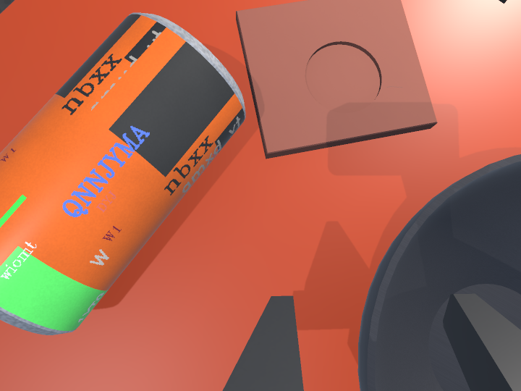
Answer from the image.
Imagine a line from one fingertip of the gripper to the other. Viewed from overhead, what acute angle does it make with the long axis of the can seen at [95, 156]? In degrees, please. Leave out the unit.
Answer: 53
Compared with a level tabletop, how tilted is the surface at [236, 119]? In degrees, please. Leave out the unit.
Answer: 81
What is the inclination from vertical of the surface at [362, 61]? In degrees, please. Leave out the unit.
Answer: 90
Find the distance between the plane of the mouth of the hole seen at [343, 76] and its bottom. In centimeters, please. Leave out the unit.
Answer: 0.3
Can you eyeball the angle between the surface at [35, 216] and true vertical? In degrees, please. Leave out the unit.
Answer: 82
